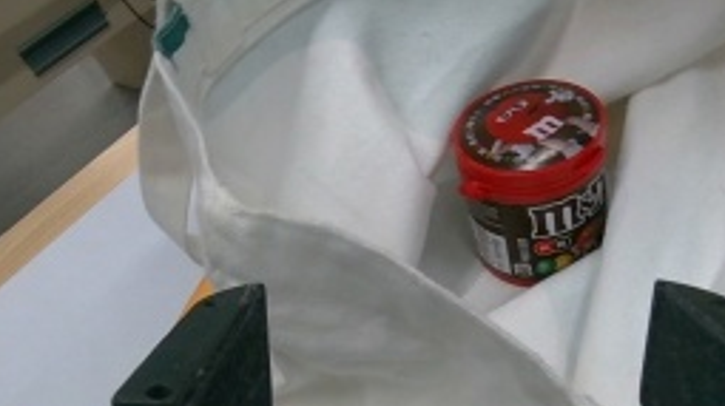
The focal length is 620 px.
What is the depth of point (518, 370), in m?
0.166
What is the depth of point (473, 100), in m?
0.282
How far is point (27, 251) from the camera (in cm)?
46.9
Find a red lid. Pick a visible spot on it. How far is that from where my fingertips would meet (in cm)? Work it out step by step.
Where the fingertips would meet: at (445, 330), depth ≈ 11.4 cm
Red lid: at (527, 134), depth ≈ 25.3 cm
Forward = object depth − fingertip depth = 25.3 − 11.4 = 13.9 cm
Right of the fingertips ≈ 4.5 cm
Down from the fingertips ≈ -7.1 cm
Distance = √(forward² + right² + down²) = √(13.9² + 4.5² + (-7.1)²) = 16.2 cm
